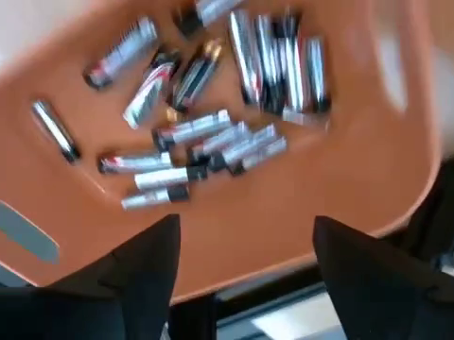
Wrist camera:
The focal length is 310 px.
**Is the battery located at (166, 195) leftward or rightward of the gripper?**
left

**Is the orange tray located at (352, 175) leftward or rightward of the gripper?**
right

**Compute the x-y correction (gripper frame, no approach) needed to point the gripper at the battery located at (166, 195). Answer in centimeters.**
4.7 left, 3.4 down

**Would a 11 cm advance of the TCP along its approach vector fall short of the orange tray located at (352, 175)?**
no

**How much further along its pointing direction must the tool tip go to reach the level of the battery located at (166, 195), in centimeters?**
9.6

